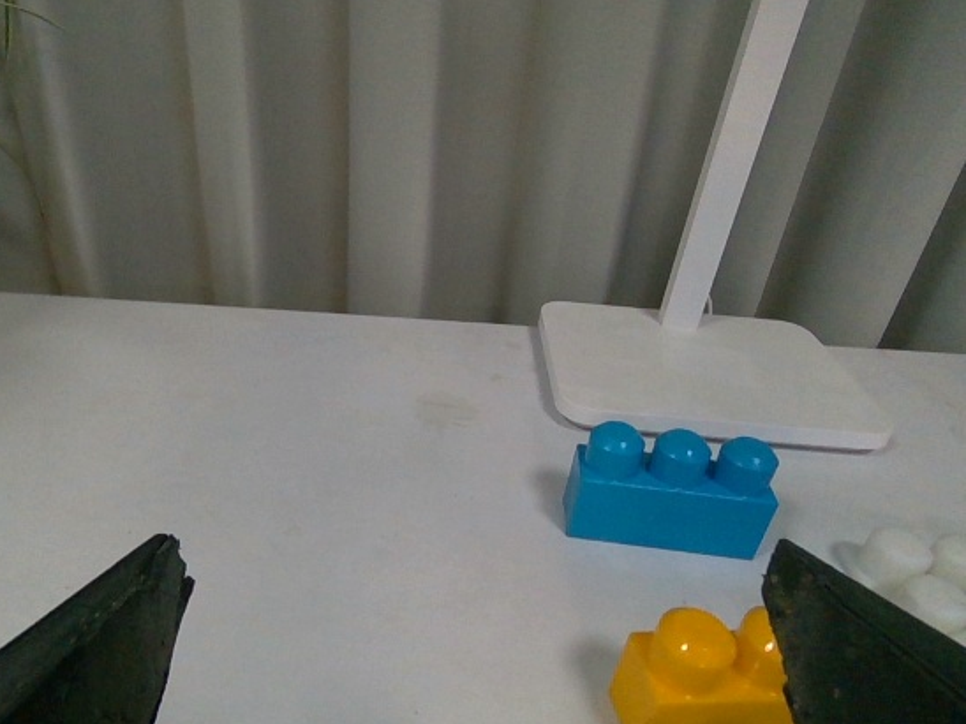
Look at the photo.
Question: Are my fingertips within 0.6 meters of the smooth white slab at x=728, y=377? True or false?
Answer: True

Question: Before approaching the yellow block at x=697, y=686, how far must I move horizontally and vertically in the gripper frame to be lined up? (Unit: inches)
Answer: right 3.6 / down 5.1

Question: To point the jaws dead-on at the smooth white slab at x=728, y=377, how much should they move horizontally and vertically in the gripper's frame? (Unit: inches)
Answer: right 8.5 / down 5.6

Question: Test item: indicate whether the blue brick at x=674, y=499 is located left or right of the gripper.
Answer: right

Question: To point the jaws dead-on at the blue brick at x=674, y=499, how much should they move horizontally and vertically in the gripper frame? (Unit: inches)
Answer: right 4.9 / down 5.2

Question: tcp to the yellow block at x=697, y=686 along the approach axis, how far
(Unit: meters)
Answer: 0.086

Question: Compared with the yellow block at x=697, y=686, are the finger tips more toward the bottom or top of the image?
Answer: Top

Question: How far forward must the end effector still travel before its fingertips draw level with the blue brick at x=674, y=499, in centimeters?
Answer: 20.1

